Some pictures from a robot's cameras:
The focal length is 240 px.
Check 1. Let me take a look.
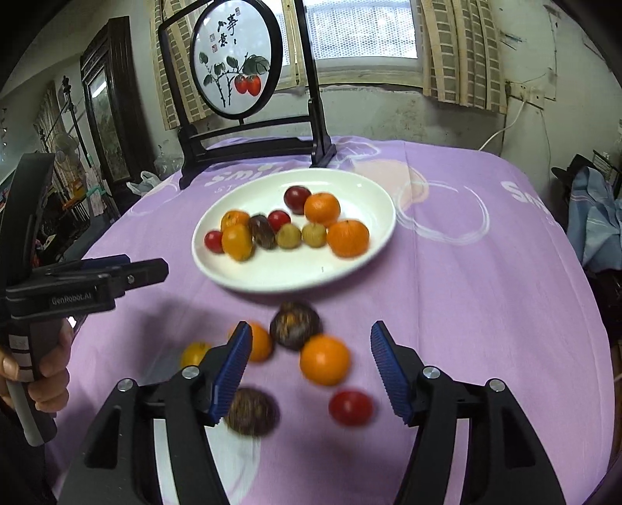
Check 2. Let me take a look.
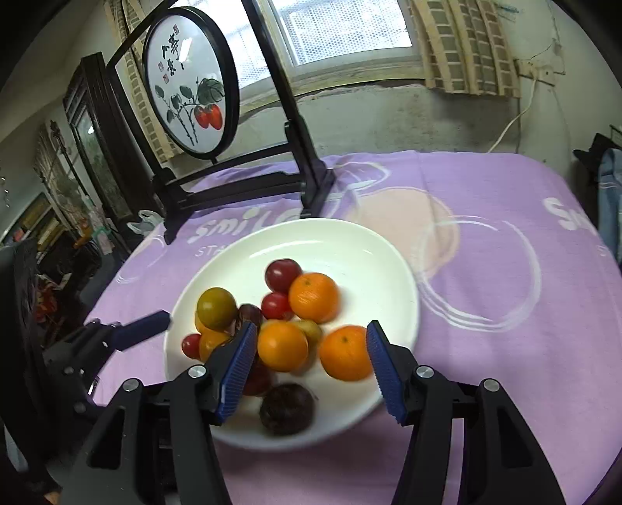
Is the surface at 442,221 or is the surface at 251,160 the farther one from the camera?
The surface at 251,160.
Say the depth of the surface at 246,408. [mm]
170 mm.
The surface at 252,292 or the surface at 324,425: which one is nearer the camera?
The surface at 324,425.
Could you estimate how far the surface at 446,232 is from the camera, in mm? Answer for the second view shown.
235 mm.
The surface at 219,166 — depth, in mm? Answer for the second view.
369 mm.
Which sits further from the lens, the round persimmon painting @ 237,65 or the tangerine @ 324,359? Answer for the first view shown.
The round persimmon painting.
